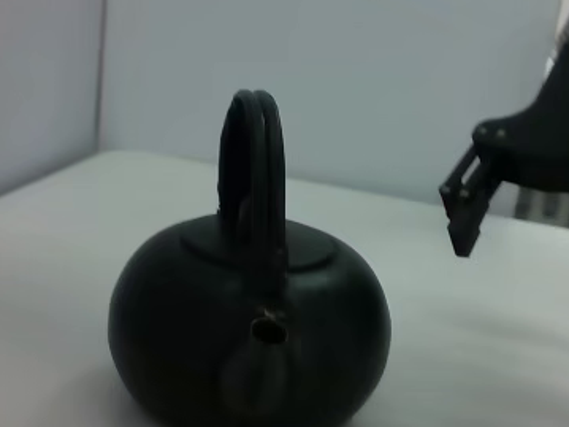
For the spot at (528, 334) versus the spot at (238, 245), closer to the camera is the spot at (238, 245).
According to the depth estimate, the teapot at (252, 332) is 40.5cm from the camera.
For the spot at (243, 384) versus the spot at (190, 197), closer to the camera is the spot at (243, 384).
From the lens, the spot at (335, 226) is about 77.8cm away.
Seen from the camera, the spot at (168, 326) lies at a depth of 41.4cm.
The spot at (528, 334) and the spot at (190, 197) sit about 31.7cm from each other.
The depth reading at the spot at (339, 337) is 42.0cm.
